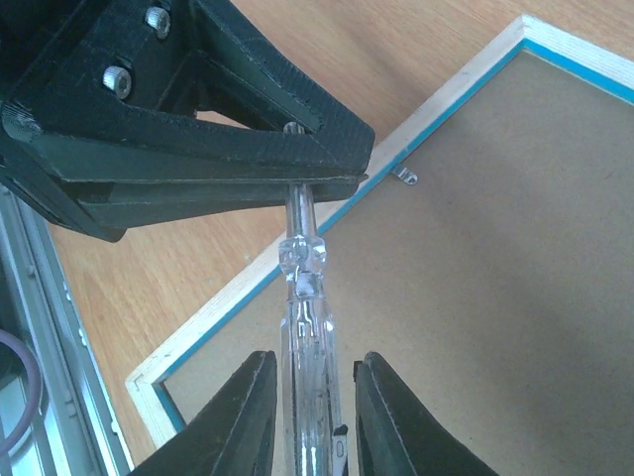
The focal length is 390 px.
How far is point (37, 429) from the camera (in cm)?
25.2
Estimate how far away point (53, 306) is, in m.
0.288
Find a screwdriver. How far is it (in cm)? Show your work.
Position in the image: (302, 297)
Edge pixels: (281, 331), (333, 329)
Span in the image = √((333 − 281)² + (331 − 329)²) = 52 px
Actual span ≈ 1.3 cm
Depth = focal length × actual span / span in the image = 390 × 1.3 / 52 = 9.8 cm
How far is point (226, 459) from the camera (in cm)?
5.3
